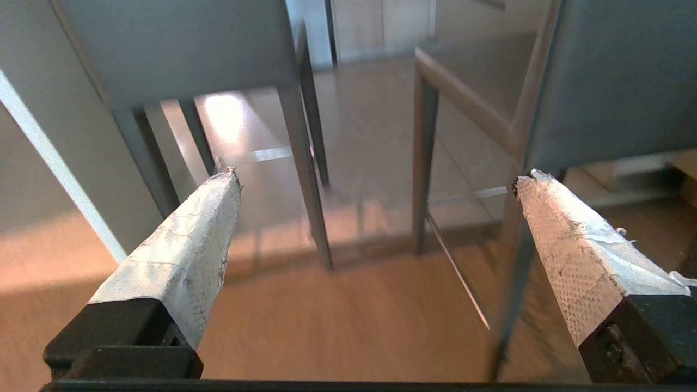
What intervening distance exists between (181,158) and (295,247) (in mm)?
745

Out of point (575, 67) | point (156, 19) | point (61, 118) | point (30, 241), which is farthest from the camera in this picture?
point (30, 241)

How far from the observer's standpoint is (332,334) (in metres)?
0.82

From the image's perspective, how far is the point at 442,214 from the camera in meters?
1.10

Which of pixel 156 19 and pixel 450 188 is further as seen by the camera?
pixel 450 188

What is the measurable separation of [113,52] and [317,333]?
2.253 feet

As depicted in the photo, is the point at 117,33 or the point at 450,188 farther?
the point at 450,188

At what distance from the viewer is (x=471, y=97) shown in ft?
1.57

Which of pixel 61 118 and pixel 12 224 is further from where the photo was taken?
pixel 12 224

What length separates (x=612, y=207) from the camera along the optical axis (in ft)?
3.44

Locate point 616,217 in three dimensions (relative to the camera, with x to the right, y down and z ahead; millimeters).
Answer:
(774, 45, 1018)

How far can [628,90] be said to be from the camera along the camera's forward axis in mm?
336

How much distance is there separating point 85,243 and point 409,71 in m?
1.78

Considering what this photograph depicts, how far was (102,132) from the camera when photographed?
96.8cm

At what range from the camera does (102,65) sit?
1.938ft

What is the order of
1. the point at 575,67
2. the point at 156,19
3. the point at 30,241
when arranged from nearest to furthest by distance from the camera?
the point at 575,67
the point at 156,19
the point at 30,241

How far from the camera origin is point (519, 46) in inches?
23.95

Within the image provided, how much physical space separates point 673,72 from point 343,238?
835mm

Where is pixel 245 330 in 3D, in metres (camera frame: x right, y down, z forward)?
(-0.252, 0.310, 0.846)

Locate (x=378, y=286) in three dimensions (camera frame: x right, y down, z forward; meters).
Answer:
(0.072, 0.218, 0.915)

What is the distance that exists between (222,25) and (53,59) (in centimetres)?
55.6

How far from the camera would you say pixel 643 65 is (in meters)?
0.32

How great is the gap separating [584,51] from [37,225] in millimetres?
1634
